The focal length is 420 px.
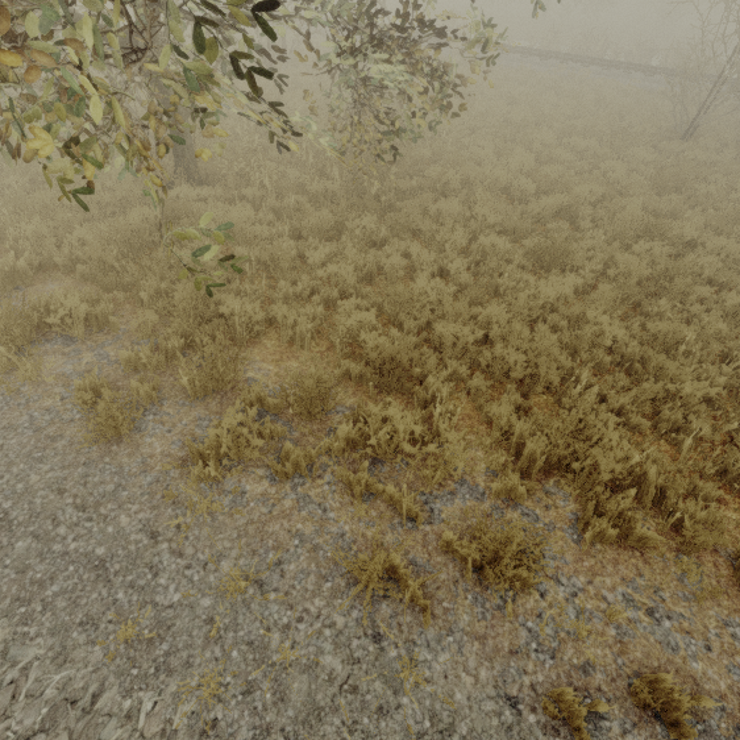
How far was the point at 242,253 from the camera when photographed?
21.9ft

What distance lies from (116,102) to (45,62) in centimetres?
38

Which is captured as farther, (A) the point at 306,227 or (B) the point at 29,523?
(A) the point at 306,227

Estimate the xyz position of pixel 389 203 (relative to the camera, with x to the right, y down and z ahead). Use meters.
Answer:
(0.38, -3.41, 8.44)

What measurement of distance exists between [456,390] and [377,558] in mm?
2720

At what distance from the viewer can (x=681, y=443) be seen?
4.91 metres

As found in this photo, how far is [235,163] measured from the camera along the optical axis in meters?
8.06

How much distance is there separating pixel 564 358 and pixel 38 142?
17.3ft

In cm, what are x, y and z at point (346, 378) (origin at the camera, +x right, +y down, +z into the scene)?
(-29, 9, 526)

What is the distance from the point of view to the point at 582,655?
329 centimetres

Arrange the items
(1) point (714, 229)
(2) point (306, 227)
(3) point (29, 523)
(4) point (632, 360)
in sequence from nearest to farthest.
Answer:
(3) point (29, 523)
(4) point (632, 360)
(2) point (306, 227)
(1) point (714, 229)

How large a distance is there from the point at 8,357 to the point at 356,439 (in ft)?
13.5

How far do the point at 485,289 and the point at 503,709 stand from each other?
5383mm

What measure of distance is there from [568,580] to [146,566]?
11.4 ft

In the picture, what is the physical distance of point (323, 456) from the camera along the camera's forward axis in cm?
423

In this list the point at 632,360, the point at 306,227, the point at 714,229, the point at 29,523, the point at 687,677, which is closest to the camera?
the point at 687,677

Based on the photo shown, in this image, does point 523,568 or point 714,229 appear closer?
point 523,568

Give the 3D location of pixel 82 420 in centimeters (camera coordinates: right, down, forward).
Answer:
(-294, 51, 430)

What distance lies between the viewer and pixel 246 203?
774cm

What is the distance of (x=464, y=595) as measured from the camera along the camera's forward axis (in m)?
3.50

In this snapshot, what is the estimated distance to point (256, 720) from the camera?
9.37ft

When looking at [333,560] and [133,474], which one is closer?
[333,560]

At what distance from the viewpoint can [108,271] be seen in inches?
233
